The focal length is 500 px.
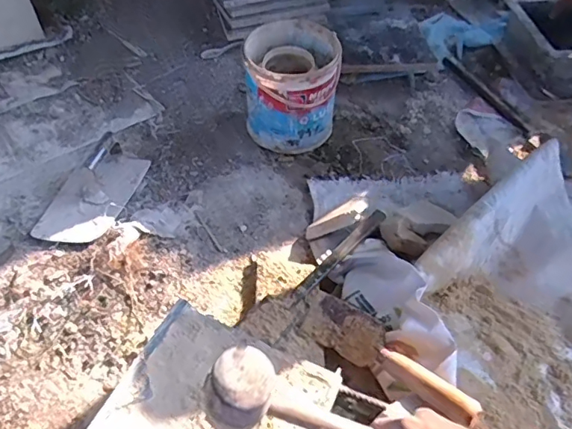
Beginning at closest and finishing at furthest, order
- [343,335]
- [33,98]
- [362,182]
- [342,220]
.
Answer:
1. [343,335]
2. [342,220]
3. [362,182]
4. [33,98]

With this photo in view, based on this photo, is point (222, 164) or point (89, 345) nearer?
point (89, 345)

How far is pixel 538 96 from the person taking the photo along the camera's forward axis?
3.494 ft

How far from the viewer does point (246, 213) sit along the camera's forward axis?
910 mm

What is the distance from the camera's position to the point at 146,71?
1182 mm

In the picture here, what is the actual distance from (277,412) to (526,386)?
0.440 m

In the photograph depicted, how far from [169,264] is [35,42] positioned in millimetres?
810

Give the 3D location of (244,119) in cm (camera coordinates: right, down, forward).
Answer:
(-8.8, -20.0, 106.1)

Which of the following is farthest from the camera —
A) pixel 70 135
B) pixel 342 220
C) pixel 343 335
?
pixel 70 135

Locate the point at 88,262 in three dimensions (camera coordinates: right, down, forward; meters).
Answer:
(-0.328, 0.080, 0.833)

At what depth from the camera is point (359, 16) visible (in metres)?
1.258

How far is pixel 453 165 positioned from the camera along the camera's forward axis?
0.980 m

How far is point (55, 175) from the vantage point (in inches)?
38.28

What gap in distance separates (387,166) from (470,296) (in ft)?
0.996

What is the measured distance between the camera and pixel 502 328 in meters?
0.769

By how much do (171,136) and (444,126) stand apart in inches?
22.78

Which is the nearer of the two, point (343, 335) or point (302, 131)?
point (343, 335)

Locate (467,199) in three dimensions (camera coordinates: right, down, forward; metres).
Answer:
(0.329, -0.026, 0.910)

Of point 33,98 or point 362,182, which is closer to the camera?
point 362,182

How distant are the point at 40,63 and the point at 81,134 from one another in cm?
33.4

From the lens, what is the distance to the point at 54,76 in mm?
1211

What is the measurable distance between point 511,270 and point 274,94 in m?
0.496

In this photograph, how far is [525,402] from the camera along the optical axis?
69.7 cm
